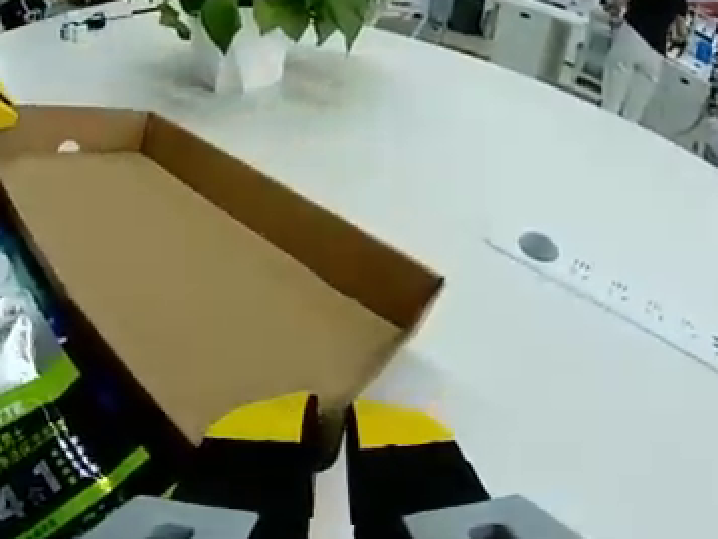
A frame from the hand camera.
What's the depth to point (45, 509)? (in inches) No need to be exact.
approximately 4 in
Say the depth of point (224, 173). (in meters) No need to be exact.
approximately 0.29 m
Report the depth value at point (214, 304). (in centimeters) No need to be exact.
approximately 20 cm
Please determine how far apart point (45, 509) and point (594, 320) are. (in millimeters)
approximately 362 mm
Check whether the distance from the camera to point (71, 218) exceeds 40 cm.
no
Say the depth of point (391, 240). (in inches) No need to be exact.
approximately 14 in
